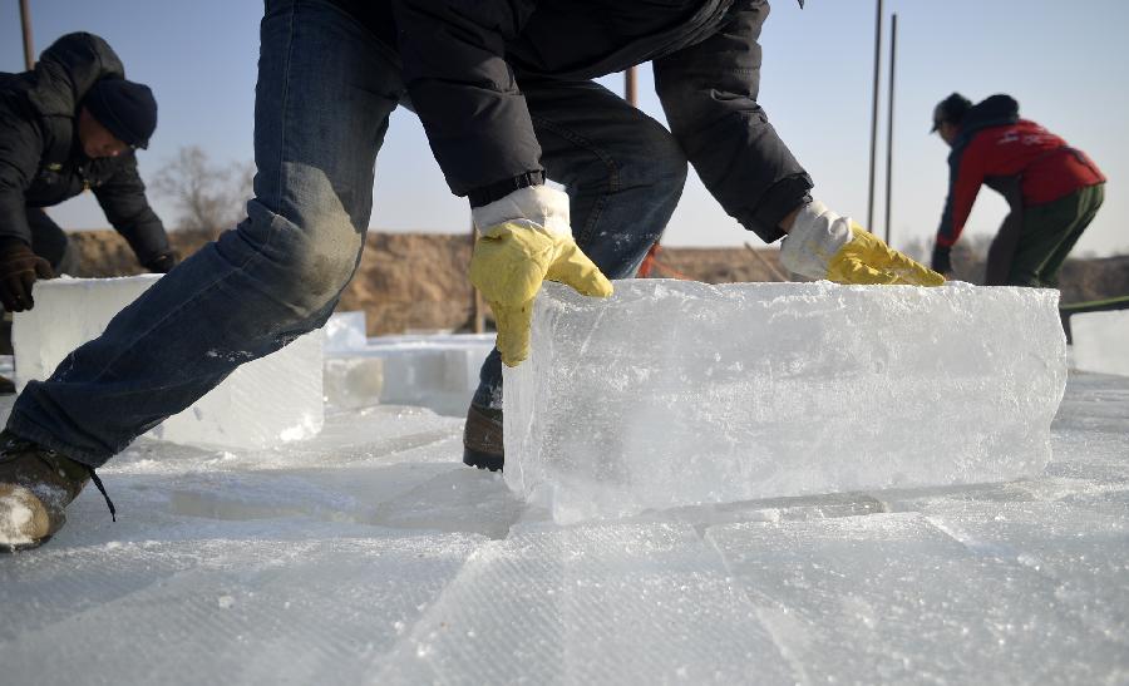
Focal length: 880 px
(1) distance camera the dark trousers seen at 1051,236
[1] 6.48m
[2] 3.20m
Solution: 2
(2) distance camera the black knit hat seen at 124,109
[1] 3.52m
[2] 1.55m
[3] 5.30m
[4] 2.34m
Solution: 4
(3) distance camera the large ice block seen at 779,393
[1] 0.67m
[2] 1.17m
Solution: 2
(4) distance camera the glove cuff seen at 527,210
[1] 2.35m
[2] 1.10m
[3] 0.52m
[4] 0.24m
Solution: 2
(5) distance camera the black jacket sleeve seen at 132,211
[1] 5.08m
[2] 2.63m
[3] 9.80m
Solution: 2
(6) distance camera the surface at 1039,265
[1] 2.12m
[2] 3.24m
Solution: 2
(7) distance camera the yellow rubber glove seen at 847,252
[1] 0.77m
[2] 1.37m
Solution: 2
